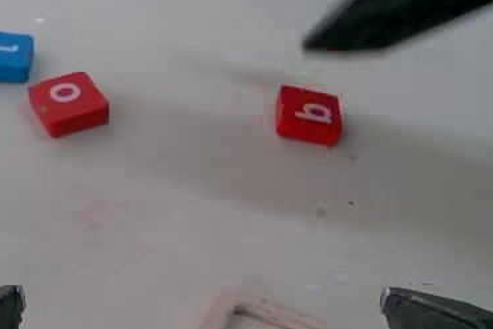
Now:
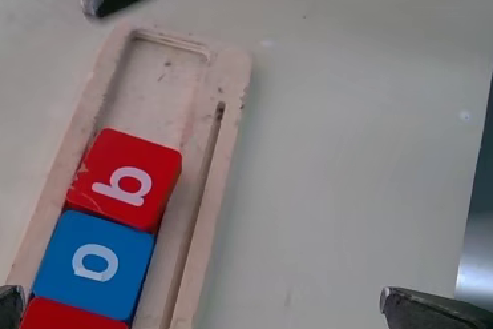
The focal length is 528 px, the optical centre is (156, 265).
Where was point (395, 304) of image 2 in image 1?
on the gripper
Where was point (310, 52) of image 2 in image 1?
hidden
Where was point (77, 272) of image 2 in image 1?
out of view
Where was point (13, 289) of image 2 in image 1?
on the gripper
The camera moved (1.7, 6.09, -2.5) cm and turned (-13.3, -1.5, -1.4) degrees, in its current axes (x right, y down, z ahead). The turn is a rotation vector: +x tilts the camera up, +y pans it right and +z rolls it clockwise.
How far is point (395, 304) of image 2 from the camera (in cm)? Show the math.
In image 1: it moves with the camera, so can't triangulate
Depth ~ 9.7 cm
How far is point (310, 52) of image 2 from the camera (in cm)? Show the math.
In image 1: hidden, so can't triangulate
Depth ~ 21.6 cm
